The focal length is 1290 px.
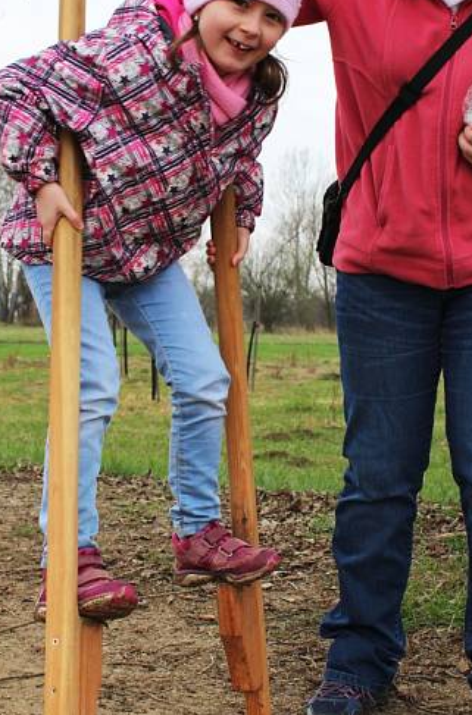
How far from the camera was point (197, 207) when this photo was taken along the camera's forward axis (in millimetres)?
3407

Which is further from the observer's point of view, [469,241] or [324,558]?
[324,558]

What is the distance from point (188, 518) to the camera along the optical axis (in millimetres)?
3463

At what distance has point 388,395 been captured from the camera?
3676 mm

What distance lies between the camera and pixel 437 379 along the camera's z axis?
12.3 feet

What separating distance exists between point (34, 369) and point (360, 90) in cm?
2167

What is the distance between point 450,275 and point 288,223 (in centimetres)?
5058

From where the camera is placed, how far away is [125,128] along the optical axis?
3.22 meters

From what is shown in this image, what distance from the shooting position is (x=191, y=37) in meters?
3.19

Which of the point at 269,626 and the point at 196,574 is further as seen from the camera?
the point at 269,626

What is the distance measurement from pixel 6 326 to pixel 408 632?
53318mm

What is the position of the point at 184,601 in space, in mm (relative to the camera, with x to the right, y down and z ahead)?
(-209, 990, 5253)

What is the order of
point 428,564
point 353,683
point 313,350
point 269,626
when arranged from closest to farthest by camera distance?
point 353,683 → point 269,626 → point 428,564 → point 313,350

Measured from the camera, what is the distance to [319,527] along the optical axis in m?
6.74

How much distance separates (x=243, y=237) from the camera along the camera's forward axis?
12.0ft

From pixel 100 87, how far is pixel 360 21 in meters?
0.79

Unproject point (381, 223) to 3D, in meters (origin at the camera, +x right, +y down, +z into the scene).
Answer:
(0.40, -0.37, 3.54)

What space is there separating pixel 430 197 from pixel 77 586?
137cm

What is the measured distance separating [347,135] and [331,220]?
252 mm

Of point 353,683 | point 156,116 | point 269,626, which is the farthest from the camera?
point 269,626

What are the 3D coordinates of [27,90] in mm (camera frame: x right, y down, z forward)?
(-504, -646, 3106)

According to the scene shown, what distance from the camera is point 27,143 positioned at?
10.2 feet
